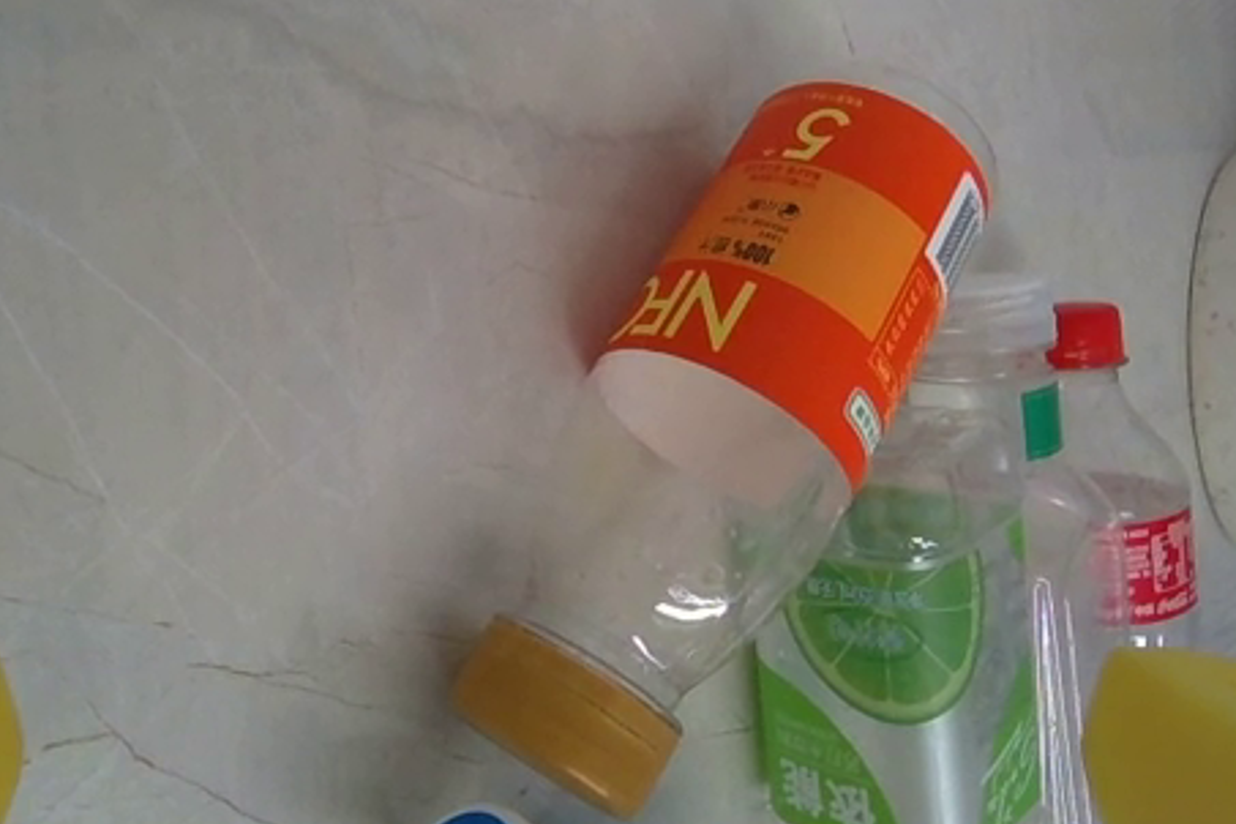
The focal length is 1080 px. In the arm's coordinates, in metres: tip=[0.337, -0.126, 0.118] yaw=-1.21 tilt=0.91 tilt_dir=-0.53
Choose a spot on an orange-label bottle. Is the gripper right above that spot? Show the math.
Orange-label bottle: pixel (803, 282)
Where the gripper would land: (88, 568)
Offset right in the image: about 0.111 m
Offset up in the image: about 0.046 m
Image right, in the arm's axes = (cos(yaw), sin(yaw)) = (cos(-1.21), sin(-1.21)) = (0.353, -0.936)
Image up, in the arm's axes = (-sin(yaw), cos(yaw)) = (0.936, 0.353)
Move = offset right * image right + offset up * image up = 0.111 * (0.353, -0.936) + 0.046 * (0.936, 0.353) = (0.082, -0.088) m
Goal = tip + move = (0.337, -0.126) + (0.082, -0.088) = (0.419, -0.214) m
Length of the move = sqrt(0.082^2 + (-0.088)^2) = 0.120 m
Lined up (within 0.02 m)? 0.120 >= 0.02, so no
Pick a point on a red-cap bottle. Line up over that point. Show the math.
Red-cap bottle: pixel (1117, 448)
Where the gripper would land: (88, 568)
Offset right in the image: about 0.284 m
Offset up in the image: about 0.005 m
Image right, in the arm's axes = (cos(yaw), sin(yaw)) = (cos(-1.21), sin(-1.21)) = (0.353, -0.936)
Image up, in the arm's axes = (-sin(yaw), cos(yaw)) = (0.936, 0.353)
Move = offset right * image right + offset up * image up = 0.284 * (0.353, -0.936) + 0.005 * (0.936, 0.353) = (0.105, -0.264) m
Goal = tip + move = (0.337, -0.126) + (0.105, -0.264) = (0.442, -0.390) m
Length of the move = sqrt(0.105^2 + (-0.264)^2) = 0.284 m
Lined up before moving (within 0.02 m)? 0.284 >= 0.02, so no
